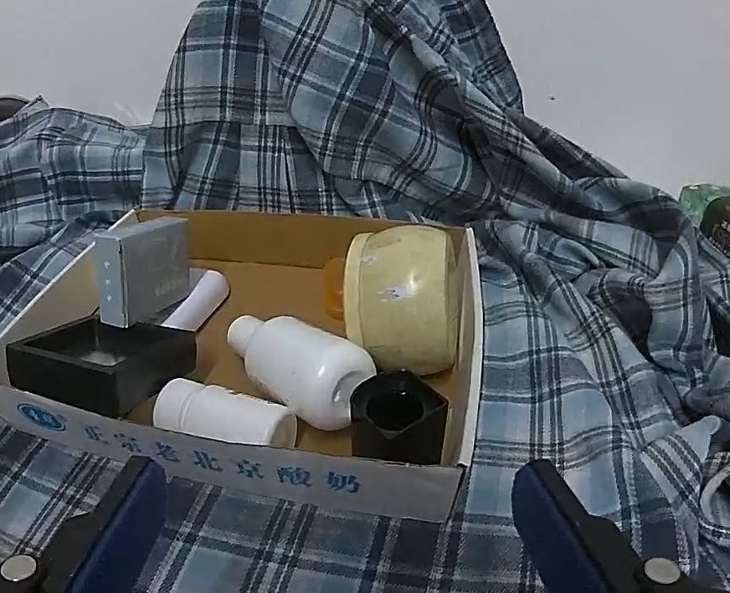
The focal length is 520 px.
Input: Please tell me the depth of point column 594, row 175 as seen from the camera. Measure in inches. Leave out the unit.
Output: 13
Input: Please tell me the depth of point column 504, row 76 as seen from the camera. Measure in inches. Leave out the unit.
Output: 15
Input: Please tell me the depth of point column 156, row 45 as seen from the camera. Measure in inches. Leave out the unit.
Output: 18
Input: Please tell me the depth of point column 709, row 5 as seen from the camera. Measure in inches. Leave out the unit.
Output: 14
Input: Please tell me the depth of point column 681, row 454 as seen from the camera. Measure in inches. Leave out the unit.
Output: 7
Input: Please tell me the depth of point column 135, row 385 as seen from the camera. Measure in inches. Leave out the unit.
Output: 8
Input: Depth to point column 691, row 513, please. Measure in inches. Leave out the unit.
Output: 7
